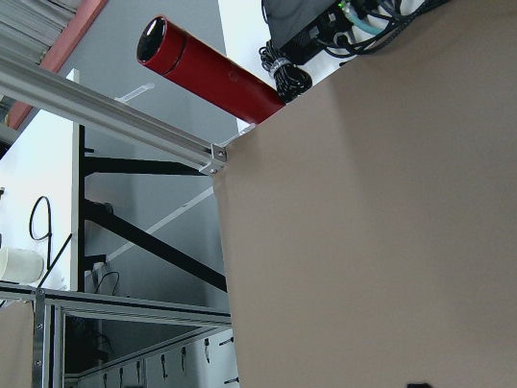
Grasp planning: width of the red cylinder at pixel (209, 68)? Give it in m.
I'd say 0.065 m.
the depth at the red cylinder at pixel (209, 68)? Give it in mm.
610 mm.
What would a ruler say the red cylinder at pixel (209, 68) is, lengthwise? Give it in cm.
Roughly 21.2 cm at its longest.
